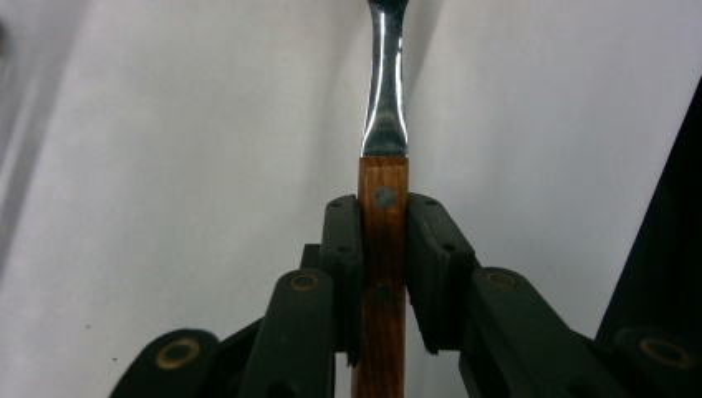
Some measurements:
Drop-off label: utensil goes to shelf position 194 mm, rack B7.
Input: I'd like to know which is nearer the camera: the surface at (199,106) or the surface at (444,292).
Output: The closer one is the surface at (444,292).
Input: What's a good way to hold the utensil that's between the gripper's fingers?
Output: Grip it firmly by the handle so that it doesn't twist or slip.
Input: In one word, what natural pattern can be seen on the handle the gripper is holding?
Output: Woodgrain
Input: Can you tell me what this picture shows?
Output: A black two-fingered gripper is holding a utensil with a brown wooden handle and a shiny metal neck over a pale surface.
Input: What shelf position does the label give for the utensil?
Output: 194 mm
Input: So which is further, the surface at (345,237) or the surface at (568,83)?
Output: the surface at (568,83)
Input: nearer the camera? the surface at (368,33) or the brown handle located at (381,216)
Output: Should be the brown handle located at (381,216).
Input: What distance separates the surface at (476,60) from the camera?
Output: About 4.9 inches from the camera.
